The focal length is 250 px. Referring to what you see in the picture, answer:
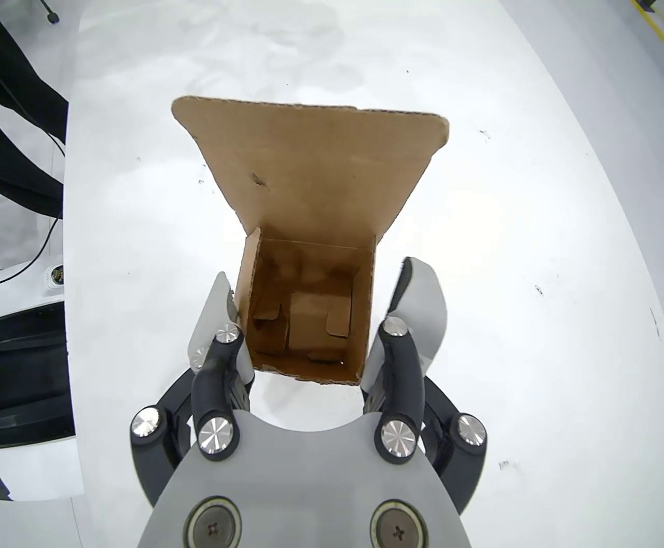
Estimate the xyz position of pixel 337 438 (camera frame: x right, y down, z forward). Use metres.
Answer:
(0.005, 0.041, 0.060)

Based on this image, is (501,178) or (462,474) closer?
(462,474)

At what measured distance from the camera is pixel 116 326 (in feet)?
0.738

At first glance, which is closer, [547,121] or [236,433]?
[236,433]

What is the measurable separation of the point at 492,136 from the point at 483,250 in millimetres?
136

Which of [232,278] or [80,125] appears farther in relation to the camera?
[80,125]

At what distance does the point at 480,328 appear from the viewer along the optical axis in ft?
0.724

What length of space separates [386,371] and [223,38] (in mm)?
409

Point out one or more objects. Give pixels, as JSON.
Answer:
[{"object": "carton", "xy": [311, 171]}]

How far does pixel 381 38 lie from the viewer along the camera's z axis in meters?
0.290

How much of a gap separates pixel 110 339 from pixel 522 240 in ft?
1.315

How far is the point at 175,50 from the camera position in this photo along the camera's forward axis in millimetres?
291

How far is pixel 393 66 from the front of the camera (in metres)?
0.281

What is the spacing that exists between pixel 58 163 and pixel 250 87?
1.323 m

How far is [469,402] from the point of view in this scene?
0.684 feet

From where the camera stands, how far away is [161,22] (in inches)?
11.94

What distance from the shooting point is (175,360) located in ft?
0.715

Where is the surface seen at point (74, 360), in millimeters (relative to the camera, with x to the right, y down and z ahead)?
(-216, 80, 220)
